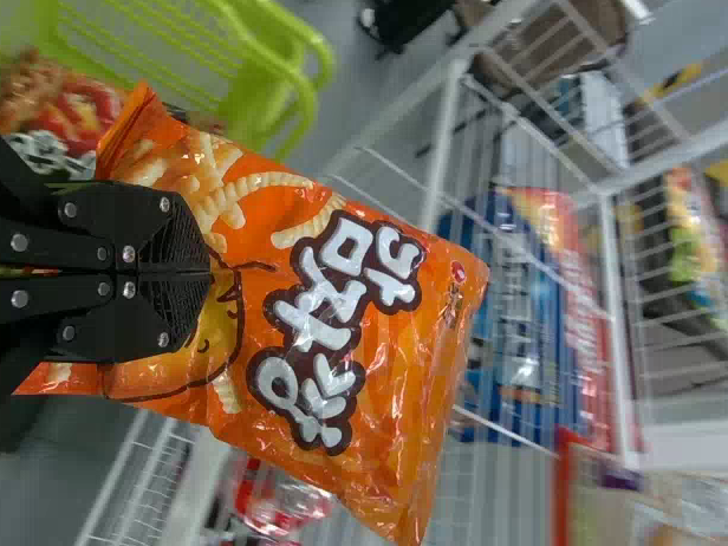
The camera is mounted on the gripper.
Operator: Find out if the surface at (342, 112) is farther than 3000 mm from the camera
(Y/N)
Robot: N
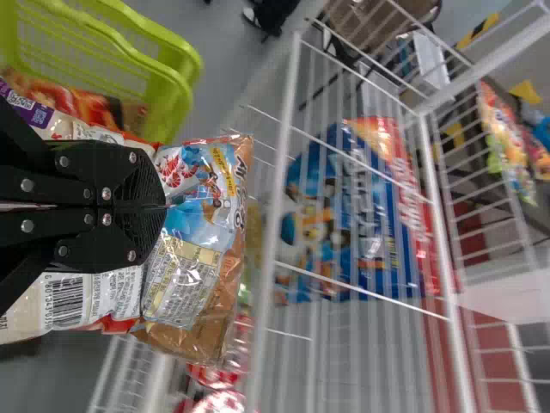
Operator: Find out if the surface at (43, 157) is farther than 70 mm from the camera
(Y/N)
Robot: Y
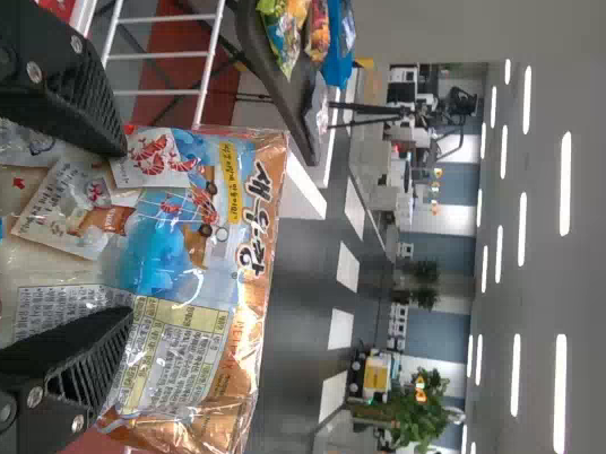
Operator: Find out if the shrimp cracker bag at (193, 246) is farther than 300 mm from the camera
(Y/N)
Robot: N
